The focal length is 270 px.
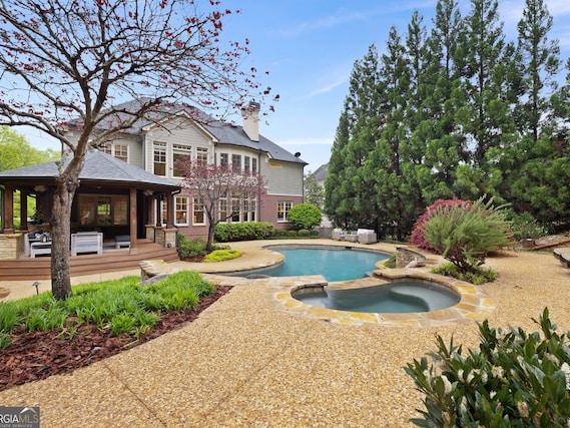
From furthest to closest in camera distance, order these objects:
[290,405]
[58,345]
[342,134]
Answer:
1. [342,134]
2. [58,345]
3. [290,405]

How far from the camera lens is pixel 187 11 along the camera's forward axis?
3723 mm

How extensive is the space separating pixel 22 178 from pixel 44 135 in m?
5.98

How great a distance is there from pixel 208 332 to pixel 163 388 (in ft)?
3.97

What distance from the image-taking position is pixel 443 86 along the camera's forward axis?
1422 centimetres

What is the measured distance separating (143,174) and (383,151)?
42.8 ft

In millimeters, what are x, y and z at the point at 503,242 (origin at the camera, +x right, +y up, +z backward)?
(5063, -647, -6011)

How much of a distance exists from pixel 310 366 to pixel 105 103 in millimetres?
5312

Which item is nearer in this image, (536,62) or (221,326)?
(221,326)

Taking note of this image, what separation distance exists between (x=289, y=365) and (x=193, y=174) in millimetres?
10660

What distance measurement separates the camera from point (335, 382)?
8.15ft

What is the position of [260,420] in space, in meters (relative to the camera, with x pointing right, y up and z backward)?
(-0.18, -1.57, -2.06)

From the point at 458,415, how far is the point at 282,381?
5.36ft

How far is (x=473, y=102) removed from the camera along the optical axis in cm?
1367

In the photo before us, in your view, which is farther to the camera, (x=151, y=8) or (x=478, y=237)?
(x=478, y=237)

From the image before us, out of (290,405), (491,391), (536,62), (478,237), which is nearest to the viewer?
(491,391)

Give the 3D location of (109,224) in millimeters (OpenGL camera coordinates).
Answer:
(-8449, -482, -13452)

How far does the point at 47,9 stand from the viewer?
358 centimetres

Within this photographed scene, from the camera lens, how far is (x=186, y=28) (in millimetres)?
3813

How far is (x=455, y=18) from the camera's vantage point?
14384mm

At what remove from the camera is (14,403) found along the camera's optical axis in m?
2.36

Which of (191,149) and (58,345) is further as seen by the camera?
(191,149)

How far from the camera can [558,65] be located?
1179 centimetres
